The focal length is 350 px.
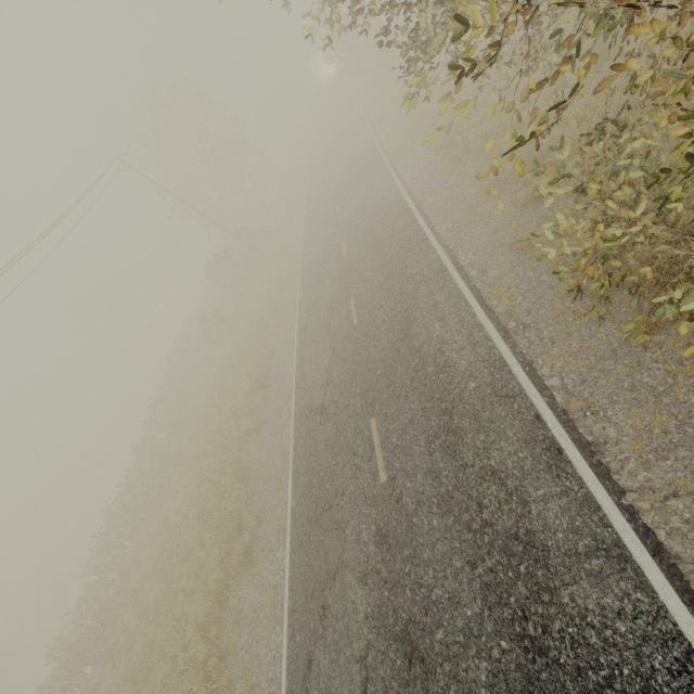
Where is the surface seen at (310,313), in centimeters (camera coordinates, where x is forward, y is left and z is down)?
(1574, 165, -150)

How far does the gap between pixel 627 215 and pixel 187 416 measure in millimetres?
23693

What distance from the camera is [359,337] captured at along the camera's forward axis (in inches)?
453

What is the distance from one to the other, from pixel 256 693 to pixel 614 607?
7.89m

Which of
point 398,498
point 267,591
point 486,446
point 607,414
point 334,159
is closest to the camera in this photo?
point 607,414

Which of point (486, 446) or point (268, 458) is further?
point (268, 458)

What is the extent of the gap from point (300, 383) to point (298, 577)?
6.42 metres

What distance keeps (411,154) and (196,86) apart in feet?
87.0

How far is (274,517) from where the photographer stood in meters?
10.3

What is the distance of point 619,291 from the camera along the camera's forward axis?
6.29 m

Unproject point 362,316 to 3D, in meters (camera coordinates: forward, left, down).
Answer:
(12.06, -0.55, -1.07)

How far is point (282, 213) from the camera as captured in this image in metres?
31.7

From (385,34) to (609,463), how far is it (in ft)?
25.7

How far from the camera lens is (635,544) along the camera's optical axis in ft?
14.5

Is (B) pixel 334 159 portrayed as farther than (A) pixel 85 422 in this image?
No

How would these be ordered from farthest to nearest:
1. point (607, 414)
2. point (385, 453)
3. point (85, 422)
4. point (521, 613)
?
point (85, 422) → point (385, 453) → point (607, 414) → point (521, 613)

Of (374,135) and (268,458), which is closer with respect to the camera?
(268,458)

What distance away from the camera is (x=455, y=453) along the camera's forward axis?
6809 mm

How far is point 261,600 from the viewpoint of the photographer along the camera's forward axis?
30.1ft

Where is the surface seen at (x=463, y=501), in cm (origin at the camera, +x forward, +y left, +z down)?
(621, -209, 277)

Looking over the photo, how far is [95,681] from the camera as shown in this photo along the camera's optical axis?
1341 centimetres
